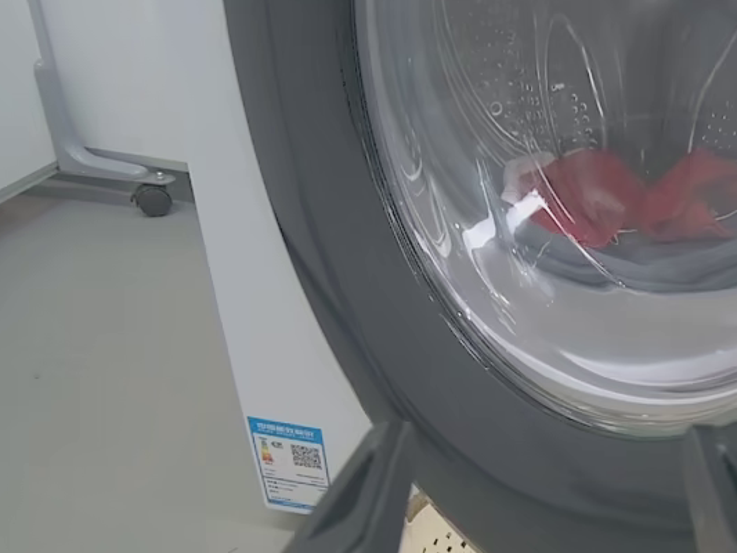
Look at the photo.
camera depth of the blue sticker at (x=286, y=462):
62.3 centimetres
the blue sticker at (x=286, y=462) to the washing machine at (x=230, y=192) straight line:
24.6 centimetres
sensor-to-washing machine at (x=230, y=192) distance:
51.2 centimetres
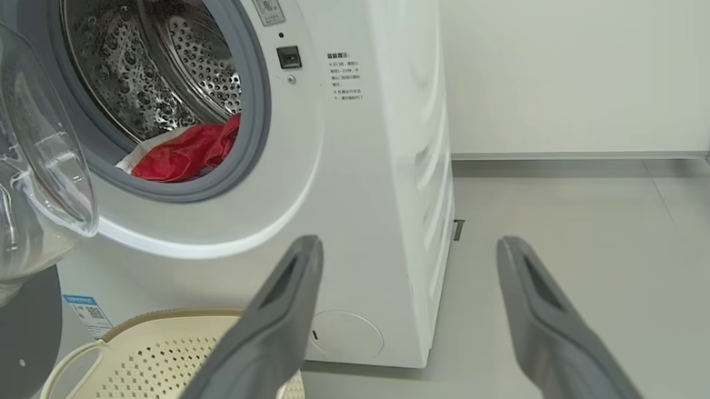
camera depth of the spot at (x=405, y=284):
54.6 centimetres
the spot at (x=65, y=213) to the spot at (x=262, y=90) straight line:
21.4 centimetres
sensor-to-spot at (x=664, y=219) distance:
87.8 centimetres
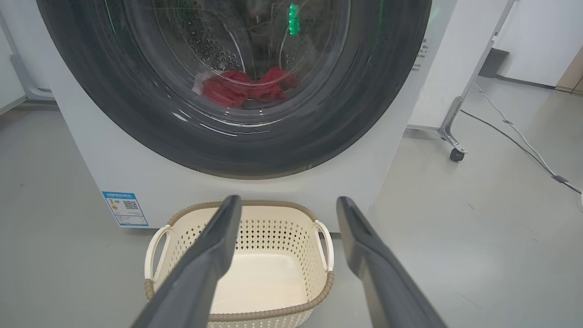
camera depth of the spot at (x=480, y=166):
102.6 centimetres
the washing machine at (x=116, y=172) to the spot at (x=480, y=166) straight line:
130.1 centimetres
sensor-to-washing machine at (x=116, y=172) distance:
45.3 centimetres
